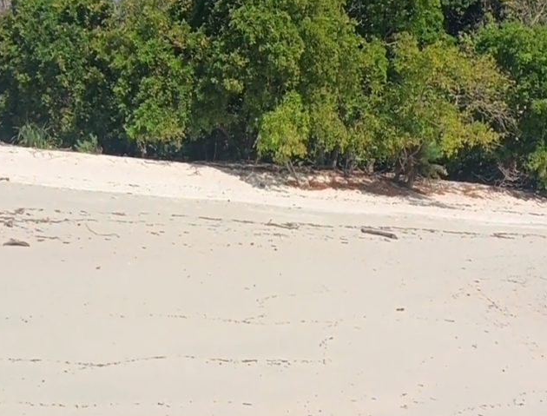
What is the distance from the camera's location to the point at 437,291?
9539mm

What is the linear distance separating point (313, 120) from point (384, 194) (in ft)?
8.26

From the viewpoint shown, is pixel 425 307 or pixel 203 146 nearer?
pixel 425 307

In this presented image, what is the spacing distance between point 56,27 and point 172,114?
5257 mm

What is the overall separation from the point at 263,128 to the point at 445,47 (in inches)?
193

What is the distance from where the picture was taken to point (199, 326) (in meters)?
6.95

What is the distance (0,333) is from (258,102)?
12.5 meters

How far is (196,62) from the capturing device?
19.1m

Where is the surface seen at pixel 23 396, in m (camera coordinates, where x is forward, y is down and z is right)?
(5.09, 1.14, -1.51)

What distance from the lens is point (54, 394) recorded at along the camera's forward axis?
5177 millimetres

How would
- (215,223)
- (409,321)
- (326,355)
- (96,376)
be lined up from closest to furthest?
(96,376), (326,355), (409,321), (215,223)

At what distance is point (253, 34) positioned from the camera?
57.3ft

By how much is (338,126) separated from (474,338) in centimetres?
1037

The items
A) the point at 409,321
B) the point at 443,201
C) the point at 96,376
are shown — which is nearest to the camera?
the point at 96,376

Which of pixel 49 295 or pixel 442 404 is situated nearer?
pixel 442 404

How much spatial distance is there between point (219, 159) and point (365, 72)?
4435 mm

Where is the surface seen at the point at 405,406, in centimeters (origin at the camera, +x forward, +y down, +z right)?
(581, 137, 90)

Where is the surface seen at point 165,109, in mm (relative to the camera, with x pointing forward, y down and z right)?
(18679, -2115, -2344)

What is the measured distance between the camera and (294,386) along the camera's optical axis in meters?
5.90

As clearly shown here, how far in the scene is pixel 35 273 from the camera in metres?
7.96

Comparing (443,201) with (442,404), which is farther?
(443,201)

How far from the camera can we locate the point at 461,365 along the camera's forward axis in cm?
690

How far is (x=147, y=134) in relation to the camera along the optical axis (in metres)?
18.7
